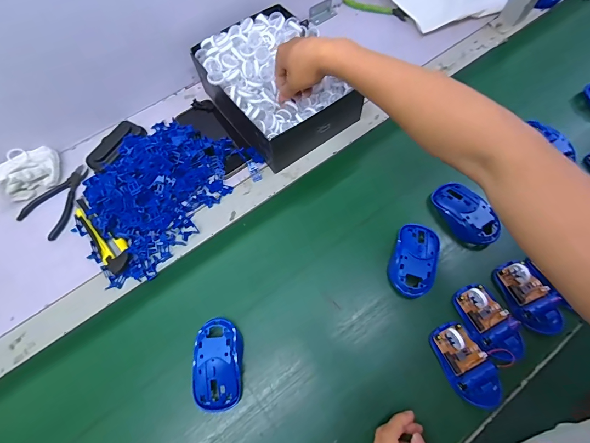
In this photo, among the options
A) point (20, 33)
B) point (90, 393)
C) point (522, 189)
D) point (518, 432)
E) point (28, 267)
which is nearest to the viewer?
point (522, 189)

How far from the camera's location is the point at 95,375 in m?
0.554

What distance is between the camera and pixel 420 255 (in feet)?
1.359

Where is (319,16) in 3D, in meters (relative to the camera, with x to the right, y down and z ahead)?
(0.052, -0.429, 0.643)

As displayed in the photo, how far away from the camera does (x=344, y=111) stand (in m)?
0.528

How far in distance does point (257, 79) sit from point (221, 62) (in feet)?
0.197

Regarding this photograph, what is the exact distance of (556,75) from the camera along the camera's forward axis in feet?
2.540

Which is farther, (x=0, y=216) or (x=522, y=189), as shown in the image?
(x=0, y=216)

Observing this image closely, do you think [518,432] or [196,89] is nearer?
[518,432]

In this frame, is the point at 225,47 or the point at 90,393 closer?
the point at 225,47

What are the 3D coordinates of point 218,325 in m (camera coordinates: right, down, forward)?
(-0.100, 0.136, 0.401)

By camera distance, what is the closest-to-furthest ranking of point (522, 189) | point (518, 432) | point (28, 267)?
1. point (522, 189)
2. point (518, 432)
3. point (28, 267)

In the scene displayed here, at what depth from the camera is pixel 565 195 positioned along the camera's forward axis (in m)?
0.244

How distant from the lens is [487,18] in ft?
1.989

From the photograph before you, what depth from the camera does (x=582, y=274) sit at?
0.227 meters

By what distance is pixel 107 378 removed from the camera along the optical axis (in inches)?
22.24

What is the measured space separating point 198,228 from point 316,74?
278mm

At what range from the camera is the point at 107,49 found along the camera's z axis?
0.759 m

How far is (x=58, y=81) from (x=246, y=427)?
85.1 cm

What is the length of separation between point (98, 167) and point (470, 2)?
29.89 inches

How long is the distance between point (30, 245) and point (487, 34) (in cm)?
89.1

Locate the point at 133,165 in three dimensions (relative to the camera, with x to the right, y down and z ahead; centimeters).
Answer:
(-24.5, -8.5, 46.8)

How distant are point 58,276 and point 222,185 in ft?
0.885
